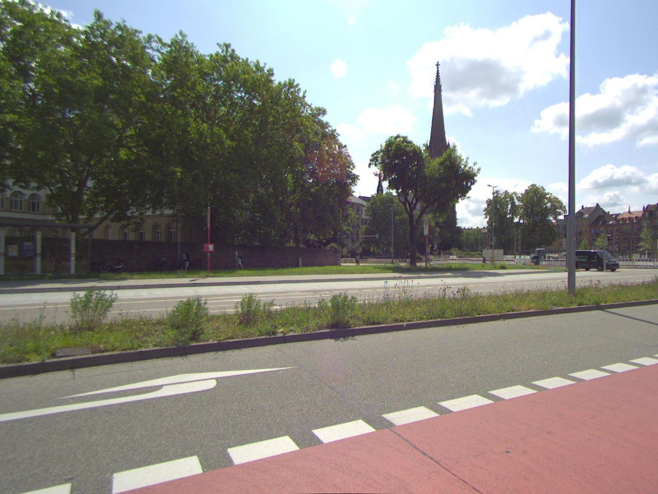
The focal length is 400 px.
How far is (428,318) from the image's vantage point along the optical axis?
25.7ft

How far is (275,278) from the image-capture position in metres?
20.5

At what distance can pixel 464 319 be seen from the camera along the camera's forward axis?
323 inches

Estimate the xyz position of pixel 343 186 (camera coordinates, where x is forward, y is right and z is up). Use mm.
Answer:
(46544, 1705, 6703)

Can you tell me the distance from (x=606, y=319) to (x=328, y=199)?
38824 mm

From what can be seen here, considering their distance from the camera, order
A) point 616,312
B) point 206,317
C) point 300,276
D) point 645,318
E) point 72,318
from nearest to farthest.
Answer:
point 72,318, point 206,317, point 645,318, point 616,312, point 300,276

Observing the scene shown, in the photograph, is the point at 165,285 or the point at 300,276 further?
the point at 300,276

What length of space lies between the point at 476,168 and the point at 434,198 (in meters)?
4.05

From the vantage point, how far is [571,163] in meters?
11.8

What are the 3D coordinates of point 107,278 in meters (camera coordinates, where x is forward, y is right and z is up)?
(18.92, -10.10, -1.38)

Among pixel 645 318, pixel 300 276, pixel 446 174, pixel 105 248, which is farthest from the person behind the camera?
pixel 446 174

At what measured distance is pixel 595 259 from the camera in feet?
138

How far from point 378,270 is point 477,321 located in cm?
1768

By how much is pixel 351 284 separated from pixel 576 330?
39.5 feet

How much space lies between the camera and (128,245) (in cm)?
3094

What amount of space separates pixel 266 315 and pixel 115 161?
22.3 meters

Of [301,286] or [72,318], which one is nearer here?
[72,318]

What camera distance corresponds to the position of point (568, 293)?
437 inches

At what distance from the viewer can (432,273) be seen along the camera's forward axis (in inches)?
989

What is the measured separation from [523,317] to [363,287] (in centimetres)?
889

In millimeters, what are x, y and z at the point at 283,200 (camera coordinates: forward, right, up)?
(46611, -5211, 5142)

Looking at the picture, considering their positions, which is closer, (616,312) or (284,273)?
(616,312)

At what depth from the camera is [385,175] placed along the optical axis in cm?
3387
